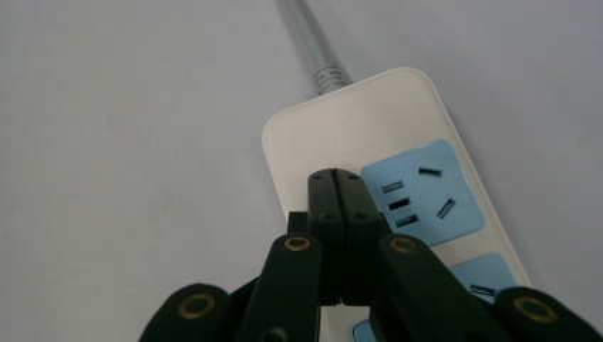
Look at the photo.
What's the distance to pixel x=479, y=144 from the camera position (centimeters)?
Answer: 13.7 centimeters.
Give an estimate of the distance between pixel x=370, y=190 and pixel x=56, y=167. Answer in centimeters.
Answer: 16.8 centimeters.
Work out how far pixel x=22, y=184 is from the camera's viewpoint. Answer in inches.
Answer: 6.6 inches.
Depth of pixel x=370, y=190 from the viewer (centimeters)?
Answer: 11.2 centimeters.
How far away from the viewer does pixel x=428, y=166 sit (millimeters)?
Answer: 110 millimeters.
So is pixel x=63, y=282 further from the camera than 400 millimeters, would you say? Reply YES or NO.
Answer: NO.
